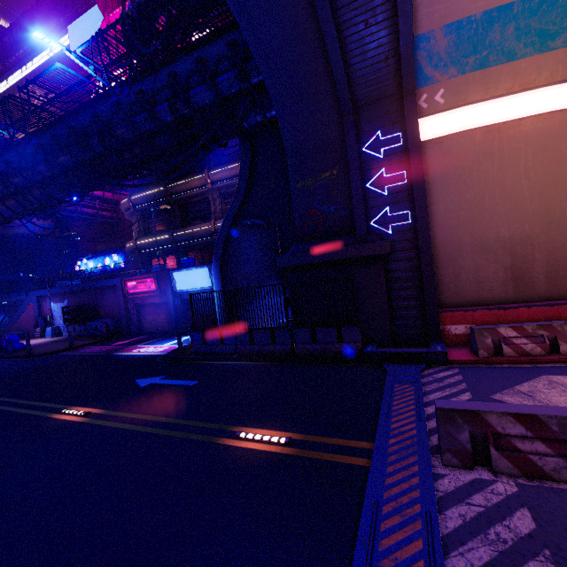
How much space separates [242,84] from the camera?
467 inches

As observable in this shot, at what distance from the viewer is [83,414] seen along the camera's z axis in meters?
7.95

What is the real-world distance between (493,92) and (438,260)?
5825mm

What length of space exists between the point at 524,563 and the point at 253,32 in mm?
13383

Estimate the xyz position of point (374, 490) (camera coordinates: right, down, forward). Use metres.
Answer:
(1.28, 2.92, 4.00)

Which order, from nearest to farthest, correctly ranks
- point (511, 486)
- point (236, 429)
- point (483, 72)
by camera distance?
point (511, 486) < point (236, 429) < point (483, 72)

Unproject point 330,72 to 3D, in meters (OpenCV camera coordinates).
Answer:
(1.66, -7.56, 10.15)

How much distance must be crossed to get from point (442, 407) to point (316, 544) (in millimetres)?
2688

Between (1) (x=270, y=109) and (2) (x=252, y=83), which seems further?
(1) (x=270, y=109)

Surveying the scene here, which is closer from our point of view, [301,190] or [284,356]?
[284,356]

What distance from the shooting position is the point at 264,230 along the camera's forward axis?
52.7 ft

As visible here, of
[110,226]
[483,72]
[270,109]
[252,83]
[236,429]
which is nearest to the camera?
[236,429]

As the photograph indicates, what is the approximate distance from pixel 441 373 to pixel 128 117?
16.9 m

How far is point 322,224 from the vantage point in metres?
11.7

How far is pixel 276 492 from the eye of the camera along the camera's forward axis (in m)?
4.28

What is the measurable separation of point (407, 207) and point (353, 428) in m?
7.96

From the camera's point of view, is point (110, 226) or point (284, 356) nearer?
point (284, 356)

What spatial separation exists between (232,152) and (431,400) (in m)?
25.5

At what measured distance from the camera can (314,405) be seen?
7.00 meters

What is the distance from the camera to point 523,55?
9.02 meters

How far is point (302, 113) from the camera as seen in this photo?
442 inches

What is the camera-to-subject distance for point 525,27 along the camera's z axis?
8656 millimetres

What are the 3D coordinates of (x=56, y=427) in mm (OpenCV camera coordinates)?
(-5955, 3773, 7430)
